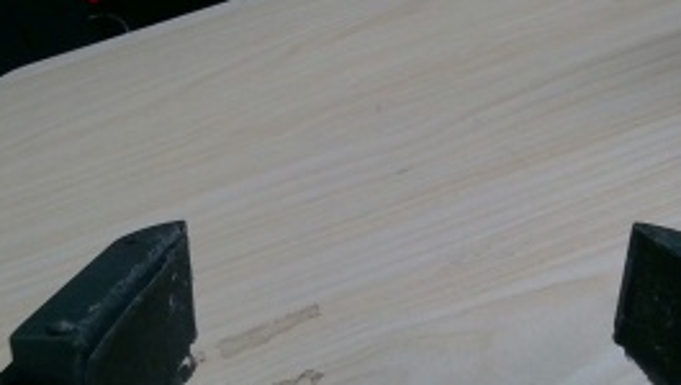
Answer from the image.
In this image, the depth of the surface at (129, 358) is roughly 3 in.
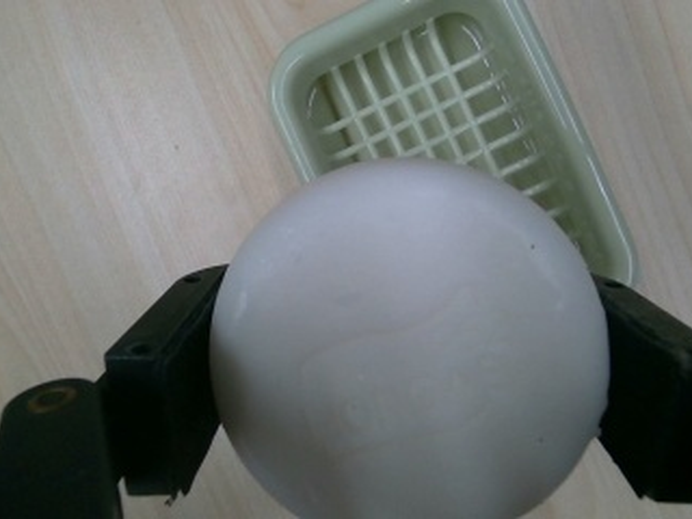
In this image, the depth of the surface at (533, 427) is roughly 3 in.
